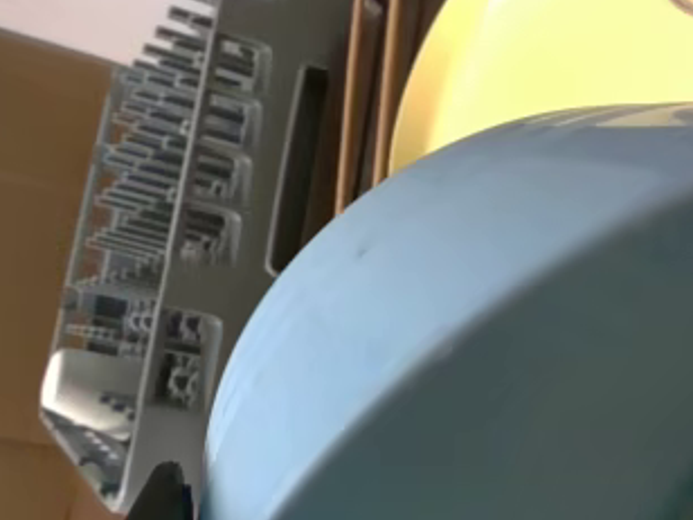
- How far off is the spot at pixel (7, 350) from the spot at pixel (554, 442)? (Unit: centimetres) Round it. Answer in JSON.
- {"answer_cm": 103}
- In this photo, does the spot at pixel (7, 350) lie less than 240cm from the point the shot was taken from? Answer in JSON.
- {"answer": true}
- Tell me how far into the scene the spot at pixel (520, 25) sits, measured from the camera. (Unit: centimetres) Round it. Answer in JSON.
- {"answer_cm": 34}
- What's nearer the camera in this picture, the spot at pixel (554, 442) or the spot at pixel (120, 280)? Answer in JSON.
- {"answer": "spot at pixel (554, 442)"}
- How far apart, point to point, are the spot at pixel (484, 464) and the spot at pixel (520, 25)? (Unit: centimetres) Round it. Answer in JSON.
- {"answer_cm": 27}
